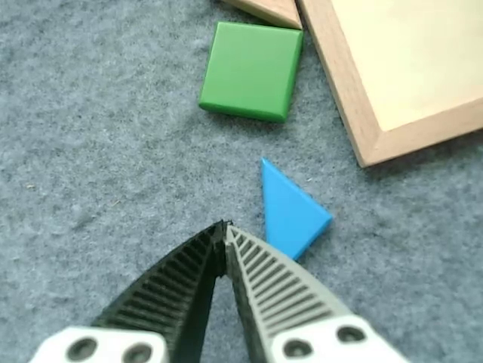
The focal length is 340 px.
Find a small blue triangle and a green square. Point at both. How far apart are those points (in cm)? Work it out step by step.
Small blue triangle: pixel (296, 219), depth ≈ 12.5 cm
Green square: pixel (253, 58), depth ≈ 13.3 cm
Offset across the image ≈ 6.3 cm
Depth offset = 13.3 - 12.5 = 0.8 cm
Distance = √(offset across the image² + depth offset²) = √(6.3² + 0.8²) = 6.4 cm
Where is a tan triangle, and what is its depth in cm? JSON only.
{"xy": [281, 13], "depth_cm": 13.2}
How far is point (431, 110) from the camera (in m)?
0.125
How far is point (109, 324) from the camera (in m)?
0.078
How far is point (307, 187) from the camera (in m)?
0.135
